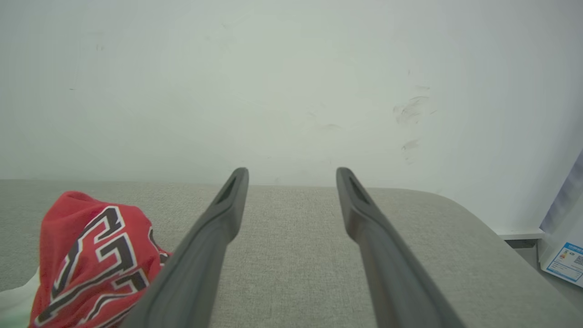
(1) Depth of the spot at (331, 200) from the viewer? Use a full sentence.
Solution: From the lens, the spot at (331, 200) is about 37.7 cm away.
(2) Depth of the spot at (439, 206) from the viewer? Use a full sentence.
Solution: From the lens, the spot at (439, 206) is about 37.5 cm away.
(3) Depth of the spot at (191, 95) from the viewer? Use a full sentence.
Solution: From the lens, the spot at (191, 95) is about 53.3 cm away.
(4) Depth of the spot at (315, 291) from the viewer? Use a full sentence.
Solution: From the lens, the spot at (315, 291) is about 21.9 cm away.
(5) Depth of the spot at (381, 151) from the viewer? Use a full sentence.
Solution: From the lens, the spot at (381, 151) is about 58.2 cm away.
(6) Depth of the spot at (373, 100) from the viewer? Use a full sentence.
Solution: From the lens, the spot at (373, 100) is about 53.1 cm away.
